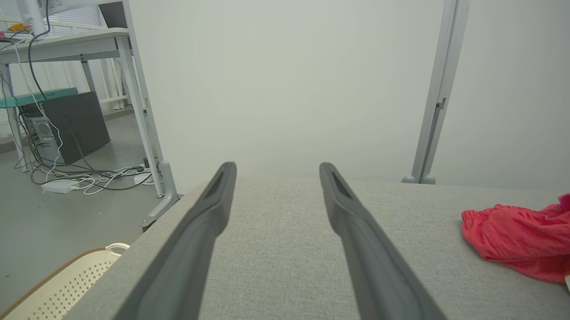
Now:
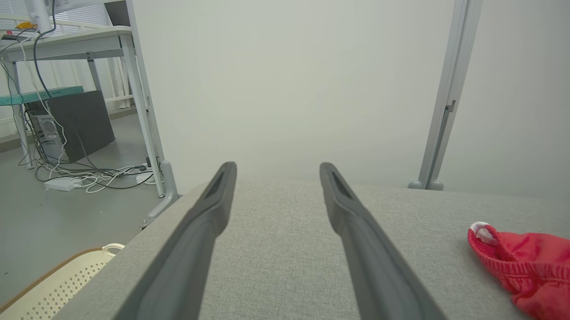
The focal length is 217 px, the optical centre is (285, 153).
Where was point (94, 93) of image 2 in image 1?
[88, 94]
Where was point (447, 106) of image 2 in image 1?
[438, 104]
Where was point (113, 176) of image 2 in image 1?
[110, 177]
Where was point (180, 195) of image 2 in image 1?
[179, 195]
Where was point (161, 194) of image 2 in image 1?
[160, 194]
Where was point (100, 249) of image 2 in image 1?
[103, 248]
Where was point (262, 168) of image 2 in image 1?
[260, 166]
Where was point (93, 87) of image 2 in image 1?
[87, 88]
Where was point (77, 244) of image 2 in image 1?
[78, 245]
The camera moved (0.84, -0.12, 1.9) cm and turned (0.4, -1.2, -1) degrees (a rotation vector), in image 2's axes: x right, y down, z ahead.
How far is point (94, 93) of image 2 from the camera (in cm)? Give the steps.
Match in image 1: (88, 94)
Lens distortion: too large to triangulate
Estimated depth ≈ 157.8 cm
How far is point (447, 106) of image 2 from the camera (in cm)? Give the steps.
Match in image 1: (438, 104)
Lens distortion: small
Corrected for the turn = (438, 104) rotated by (-0.4, 1.2, 1) degrees = (446, 108)
Parallax in y = 108 − 106 = 2 px, too small to triangulate
Estimated depth ≈ 61.3 cm
